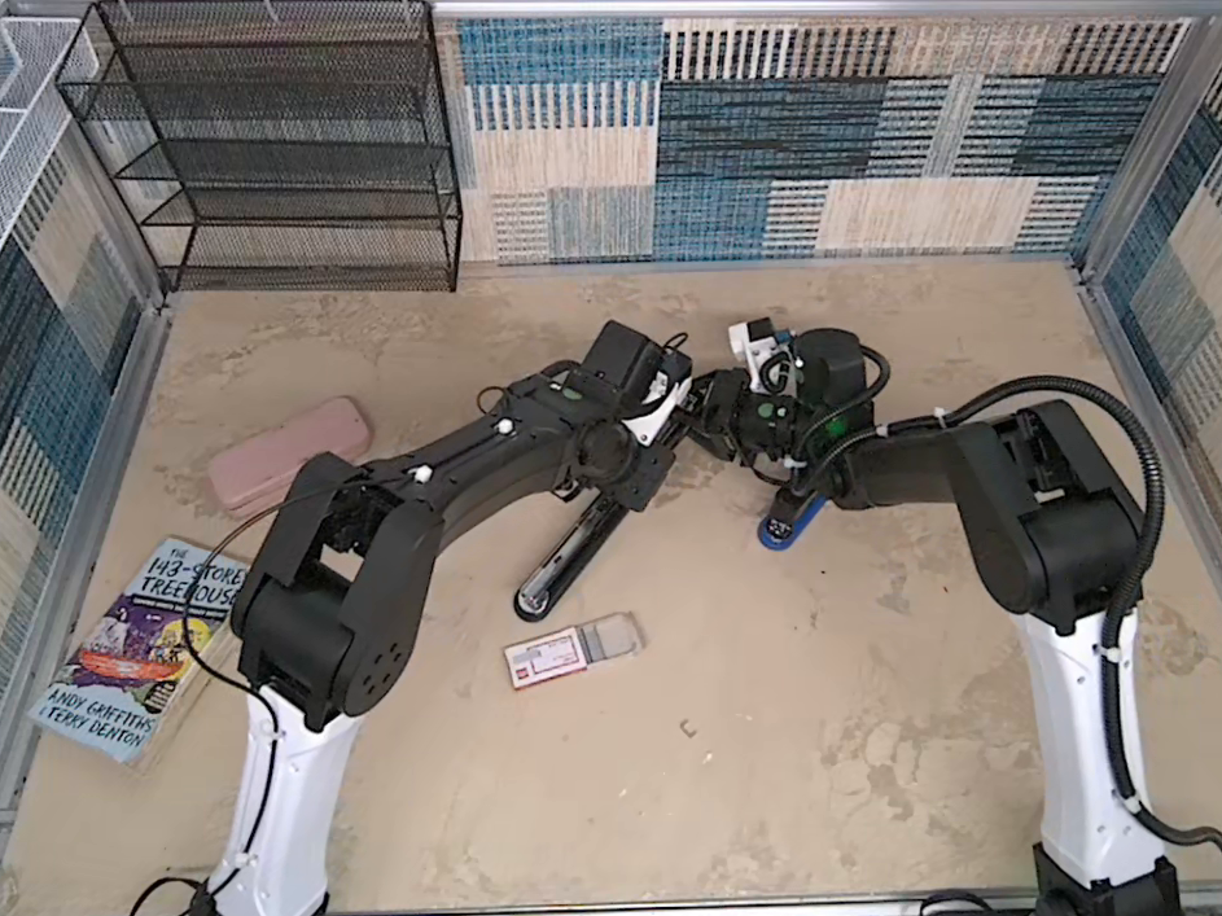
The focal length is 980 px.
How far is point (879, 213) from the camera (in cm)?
124.0
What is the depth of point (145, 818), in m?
0.832
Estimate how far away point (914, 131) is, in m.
1.154
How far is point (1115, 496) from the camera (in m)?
0.637
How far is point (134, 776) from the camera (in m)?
0.835
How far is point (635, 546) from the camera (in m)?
0.992
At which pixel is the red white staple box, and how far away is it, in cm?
(553, 654), 90.5 cm
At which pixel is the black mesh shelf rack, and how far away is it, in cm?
(258, 144), 112.5 cm
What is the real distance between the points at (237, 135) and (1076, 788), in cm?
101.4
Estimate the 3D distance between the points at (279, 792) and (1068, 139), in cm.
107.8
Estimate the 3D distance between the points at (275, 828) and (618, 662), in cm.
38.4
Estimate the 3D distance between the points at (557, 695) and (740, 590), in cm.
20.5
